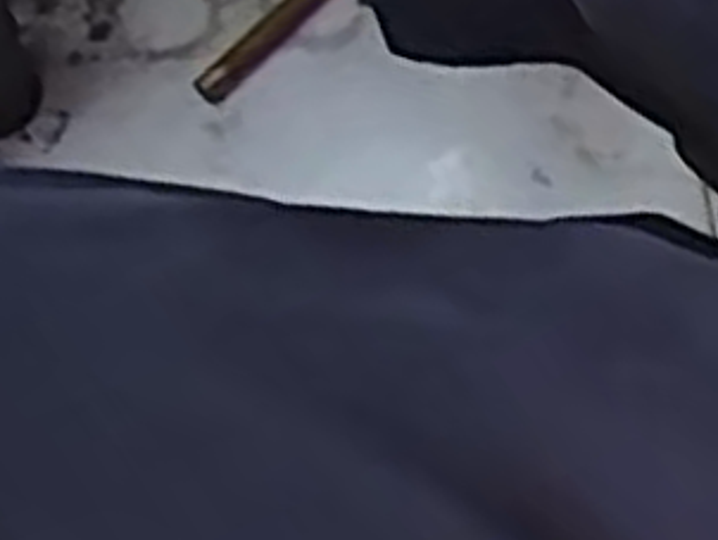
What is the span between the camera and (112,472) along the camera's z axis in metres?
0.311

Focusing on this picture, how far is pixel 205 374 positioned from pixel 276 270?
0.041 m

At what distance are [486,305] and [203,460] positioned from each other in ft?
0.239

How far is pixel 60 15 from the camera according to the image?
815 millimetres

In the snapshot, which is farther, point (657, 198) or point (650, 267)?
point (657, 198)

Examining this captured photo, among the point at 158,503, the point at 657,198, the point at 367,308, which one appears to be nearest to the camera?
the point at 158,503

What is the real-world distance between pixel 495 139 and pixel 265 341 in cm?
45.9

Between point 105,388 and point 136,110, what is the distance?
480mm

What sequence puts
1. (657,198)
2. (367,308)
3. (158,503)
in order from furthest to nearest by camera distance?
(657,198) → (367,308) → (158,503)

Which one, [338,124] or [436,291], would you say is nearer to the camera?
[436,291]

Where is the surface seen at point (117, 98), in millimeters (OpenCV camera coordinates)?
(-110, -78, 792)

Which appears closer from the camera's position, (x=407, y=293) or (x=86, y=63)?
(x=407, y=293)

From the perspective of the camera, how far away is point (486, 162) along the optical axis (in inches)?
30.46

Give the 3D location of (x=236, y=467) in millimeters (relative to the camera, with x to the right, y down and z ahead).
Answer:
(-22, 36, 312)

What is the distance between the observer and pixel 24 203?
37.6 cm

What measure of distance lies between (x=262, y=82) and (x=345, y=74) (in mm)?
39

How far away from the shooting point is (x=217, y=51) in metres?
0.790

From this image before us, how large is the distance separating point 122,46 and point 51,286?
19.01 inches

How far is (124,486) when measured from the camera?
311 millimetres

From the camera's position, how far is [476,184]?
77.0 centimetres

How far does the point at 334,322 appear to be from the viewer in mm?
340

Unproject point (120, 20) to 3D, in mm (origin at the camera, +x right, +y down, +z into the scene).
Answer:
(-111, -116, 810)

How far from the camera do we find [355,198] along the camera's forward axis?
0.785 metres
